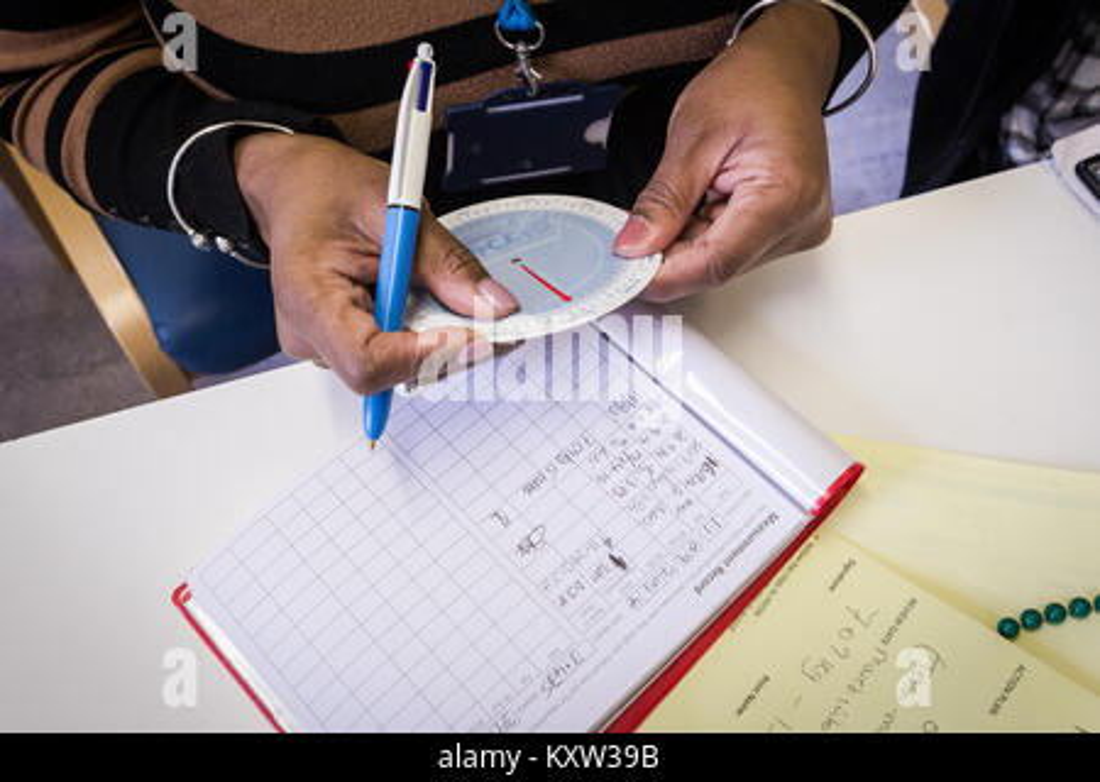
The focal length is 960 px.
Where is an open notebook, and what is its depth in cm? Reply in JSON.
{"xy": [521, 551], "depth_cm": 32.0}
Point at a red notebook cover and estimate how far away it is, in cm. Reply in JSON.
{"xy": [666, 678], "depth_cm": 30.8}
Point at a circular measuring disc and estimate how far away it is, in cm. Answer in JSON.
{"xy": [541, 265], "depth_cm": 33.4}
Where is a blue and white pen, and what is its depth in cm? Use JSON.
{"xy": [402, 216], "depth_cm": 30.9}
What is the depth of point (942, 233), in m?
0.395
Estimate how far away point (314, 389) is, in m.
0.369
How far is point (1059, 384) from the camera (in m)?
0.356
